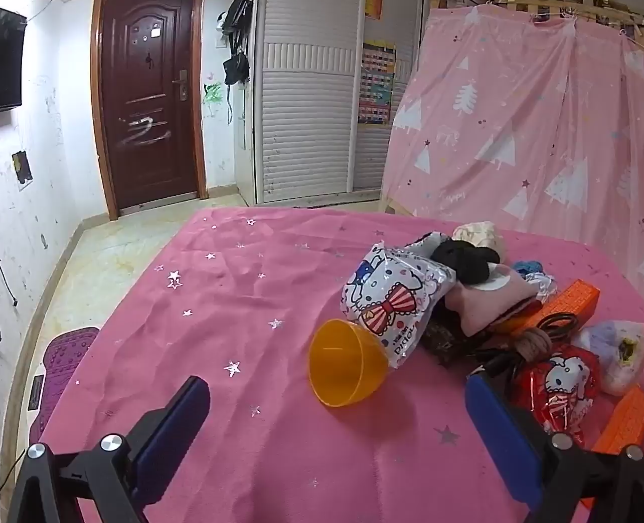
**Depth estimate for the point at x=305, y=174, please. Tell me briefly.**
Around 222.3 centimeters.

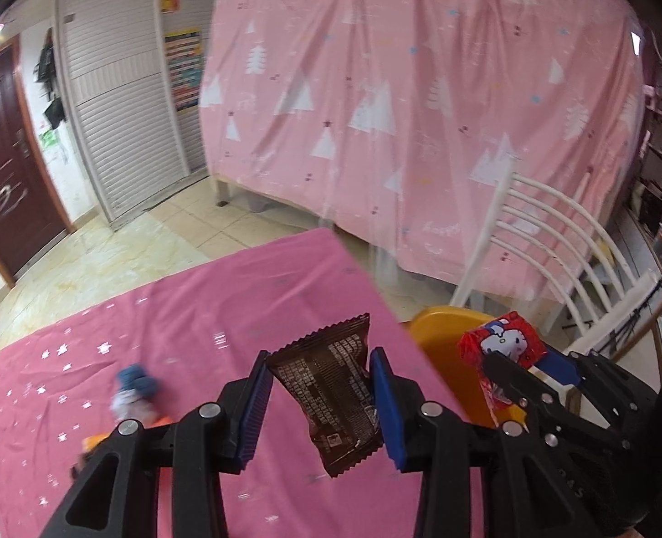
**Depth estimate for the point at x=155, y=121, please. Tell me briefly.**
Around 156.0 centimeters.

